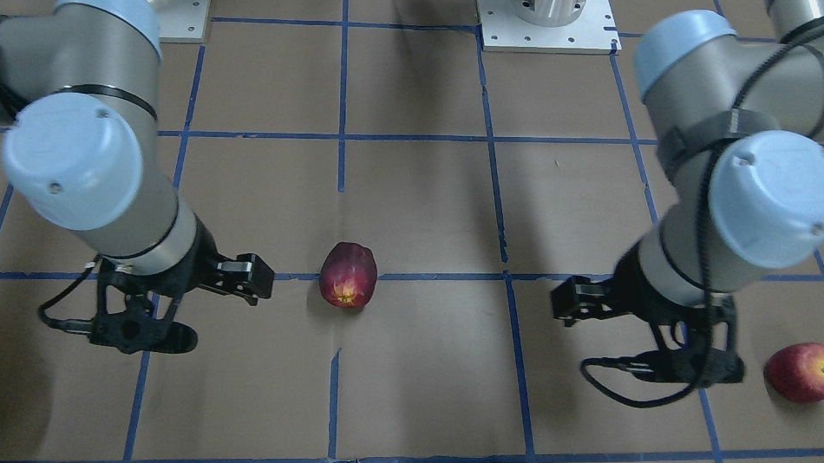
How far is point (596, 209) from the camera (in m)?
0.928
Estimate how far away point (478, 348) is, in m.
0.809
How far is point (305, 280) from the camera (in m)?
0.850
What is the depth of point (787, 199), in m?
0.356
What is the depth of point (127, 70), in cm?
42.6
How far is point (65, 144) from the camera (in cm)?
36.6
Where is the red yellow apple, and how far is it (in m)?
(800, 372), 0.757 m
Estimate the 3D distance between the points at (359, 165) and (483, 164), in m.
0.196
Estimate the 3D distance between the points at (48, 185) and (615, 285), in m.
0.451
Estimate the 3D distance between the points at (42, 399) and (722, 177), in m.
0.792
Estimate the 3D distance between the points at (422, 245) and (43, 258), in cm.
53.1
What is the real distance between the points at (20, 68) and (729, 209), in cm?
48.2
